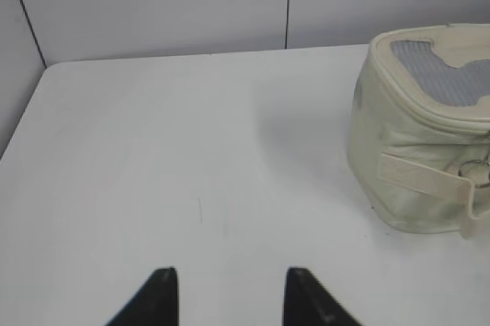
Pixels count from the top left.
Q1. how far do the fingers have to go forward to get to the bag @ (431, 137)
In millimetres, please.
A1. 253 millimetres

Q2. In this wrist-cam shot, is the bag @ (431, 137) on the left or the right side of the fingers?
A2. right

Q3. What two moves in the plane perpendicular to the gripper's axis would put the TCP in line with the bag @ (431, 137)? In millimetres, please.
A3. 165 millimetres right, then 27 millimetres down

